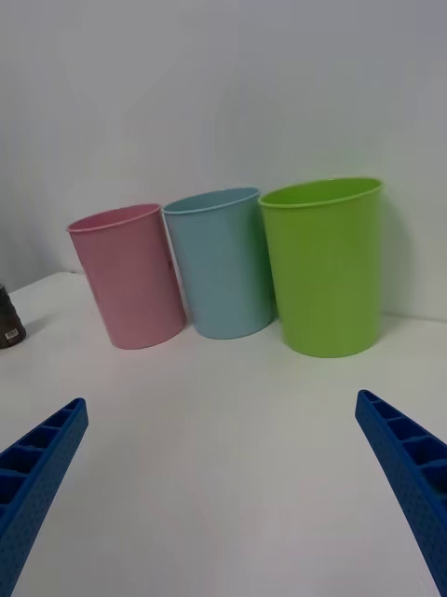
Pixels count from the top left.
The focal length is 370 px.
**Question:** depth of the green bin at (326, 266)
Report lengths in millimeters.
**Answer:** It's roughly 443 millimeters from the lens.

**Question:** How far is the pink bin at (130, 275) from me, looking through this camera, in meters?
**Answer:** I'd estimate 0.60 meters.

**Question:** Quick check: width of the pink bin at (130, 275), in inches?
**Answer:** 6 inches

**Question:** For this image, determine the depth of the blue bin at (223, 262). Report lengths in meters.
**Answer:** Roughly 0.54 meters from the viewpoint.

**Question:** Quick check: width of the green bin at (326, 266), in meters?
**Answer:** I'd estimate 0.14 meters.

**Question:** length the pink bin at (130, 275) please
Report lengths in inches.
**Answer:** close to 11 inches

